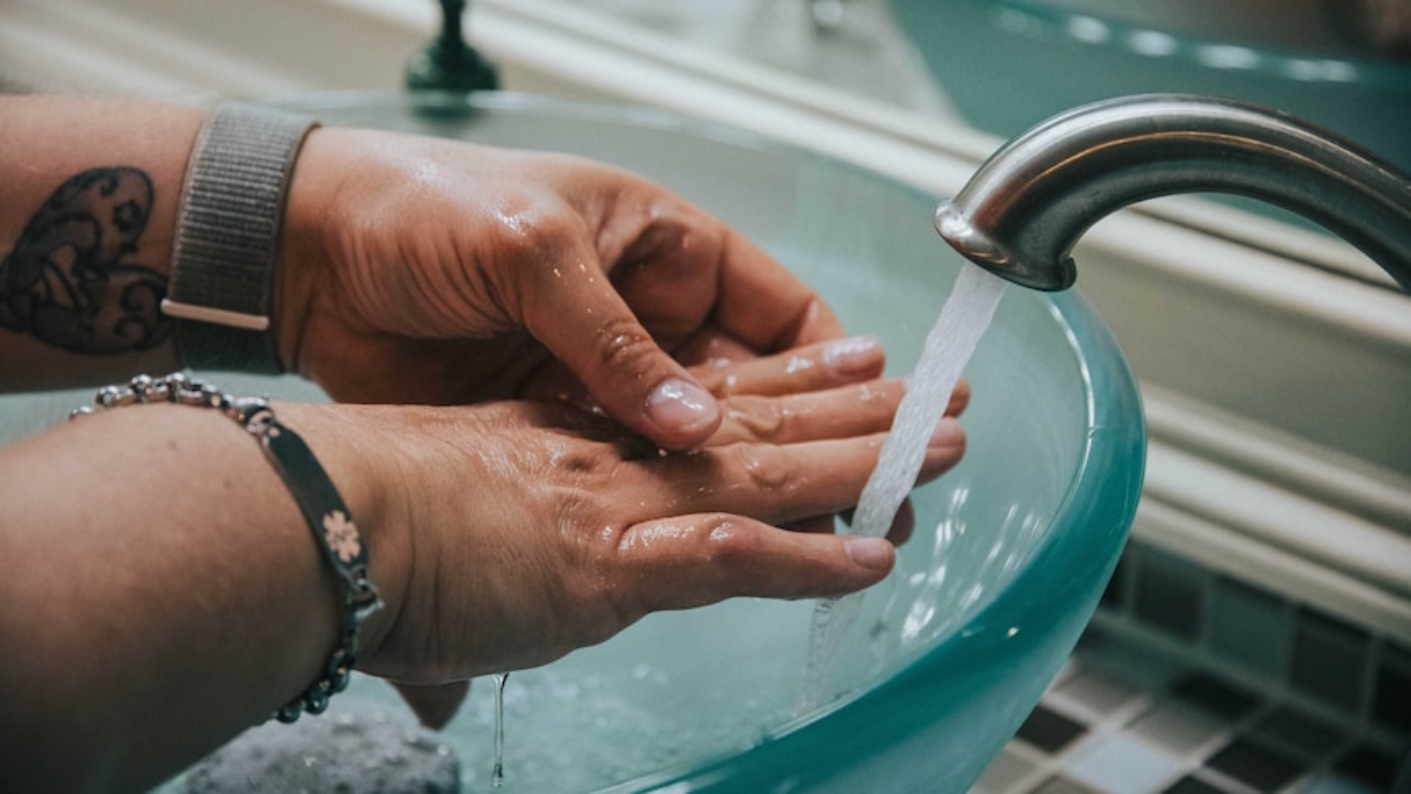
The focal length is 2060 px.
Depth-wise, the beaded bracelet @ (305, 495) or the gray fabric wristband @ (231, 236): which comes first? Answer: beaded bracelet
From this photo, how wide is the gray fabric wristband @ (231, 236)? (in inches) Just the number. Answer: 1.0
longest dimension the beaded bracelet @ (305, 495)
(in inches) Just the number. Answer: 2.6
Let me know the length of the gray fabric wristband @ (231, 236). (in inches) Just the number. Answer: 2.6
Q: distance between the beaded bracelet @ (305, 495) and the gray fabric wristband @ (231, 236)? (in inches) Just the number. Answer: 5.5
